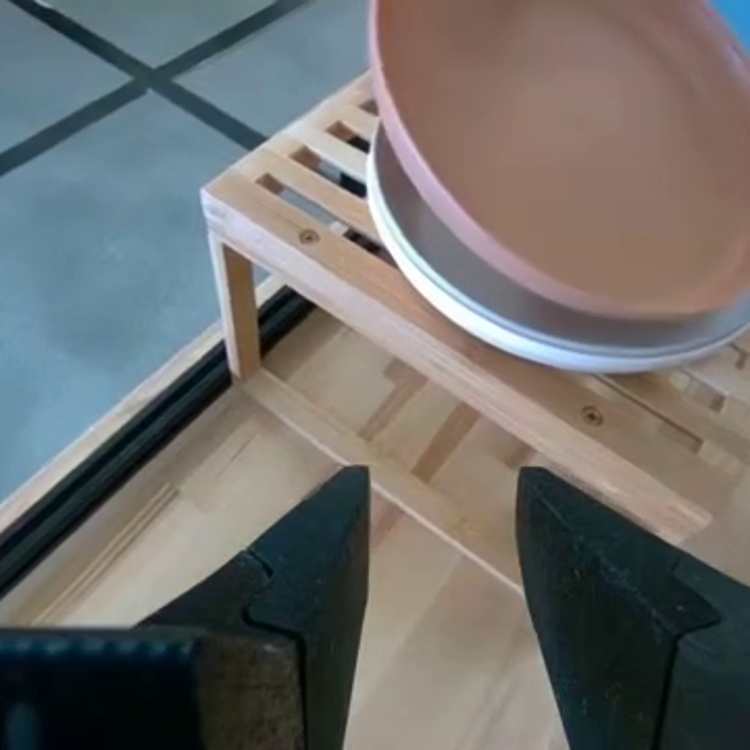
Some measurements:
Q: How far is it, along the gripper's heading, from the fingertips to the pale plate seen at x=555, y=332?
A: Roughly 0.141m
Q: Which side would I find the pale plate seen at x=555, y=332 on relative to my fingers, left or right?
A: Right
